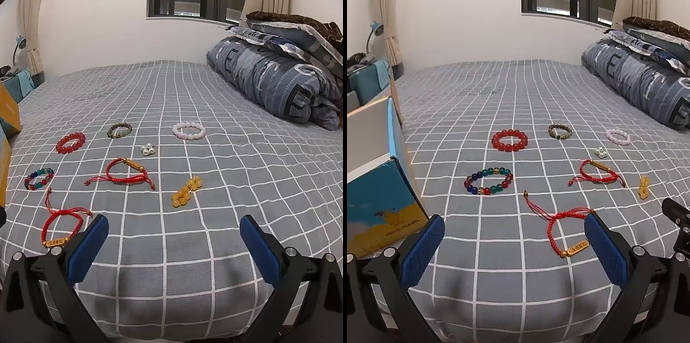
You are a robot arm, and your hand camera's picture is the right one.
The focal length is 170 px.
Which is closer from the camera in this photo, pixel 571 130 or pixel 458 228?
pixel 458 228

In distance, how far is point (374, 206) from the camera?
129mm

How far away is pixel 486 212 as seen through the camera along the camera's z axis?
0.21 metres

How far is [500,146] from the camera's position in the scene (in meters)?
0.32

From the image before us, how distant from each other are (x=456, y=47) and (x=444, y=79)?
385 millimetres

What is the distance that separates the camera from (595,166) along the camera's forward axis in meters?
0.29

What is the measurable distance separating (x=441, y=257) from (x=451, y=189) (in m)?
0.11

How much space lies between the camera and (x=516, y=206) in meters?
0.22

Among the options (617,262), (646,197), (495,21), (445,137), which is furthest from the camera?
(495,21)

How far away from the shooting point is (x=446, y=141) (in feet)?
1.11

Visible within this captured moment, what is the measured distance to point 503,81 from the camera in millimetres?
801

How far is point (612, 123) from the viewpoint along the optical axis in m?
0.45

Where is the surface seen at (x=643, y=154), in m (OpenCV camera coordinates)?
(0.295, -0.039, 0.329)

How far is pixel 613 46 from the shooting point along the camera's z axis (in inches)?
27.98

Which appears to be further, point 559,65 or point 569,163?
point 559,65

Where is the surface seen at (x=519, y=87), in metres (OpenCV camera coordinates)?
(0.005, -0.372, 0.707)

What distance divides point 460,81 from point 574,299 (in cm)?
99.6

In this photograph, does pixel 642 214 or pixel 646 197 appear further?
pixel 646 197

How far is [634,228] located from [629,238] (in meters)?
0.02

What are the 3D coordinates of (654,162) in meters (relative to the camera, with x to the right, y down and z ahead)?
(0.312, -0.019, 0.306)

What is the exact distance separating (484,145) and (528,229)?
0.19 metres

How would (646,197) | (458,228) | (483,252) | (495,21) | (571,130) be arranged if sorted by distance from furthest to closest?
(495,21) > (571,130) > (646,197) > (458,228) > (483,252)

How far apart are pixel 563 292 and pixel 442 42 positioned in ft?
4.72
